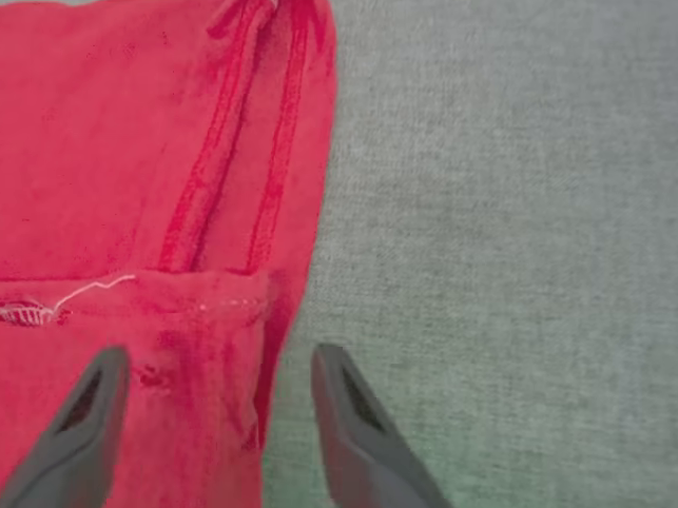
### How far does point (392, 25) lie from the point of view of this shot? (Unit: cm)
19.4 centimeters

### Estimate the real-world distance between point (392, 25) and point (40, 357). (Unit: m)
0.161 meters

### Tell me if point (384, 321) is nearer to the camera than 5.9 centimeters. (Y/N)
N

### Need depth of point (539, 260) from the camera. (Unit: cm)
15.0 centimeters

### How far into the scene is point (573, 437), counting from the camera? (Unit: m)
0.130 meters

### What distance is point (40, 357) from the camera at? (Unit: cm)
12.2 centimeters

